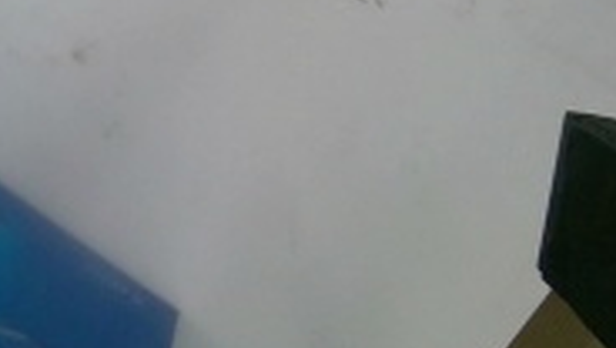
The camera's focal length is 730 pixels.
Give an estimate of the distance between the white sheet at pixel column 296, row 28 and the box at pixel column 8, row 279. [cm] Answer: 18.6 centimeters
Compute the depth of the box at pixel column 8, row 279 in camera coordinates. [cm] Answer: 25.7 centimeters
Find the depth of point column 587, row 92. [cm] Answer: 38.8 centimeters
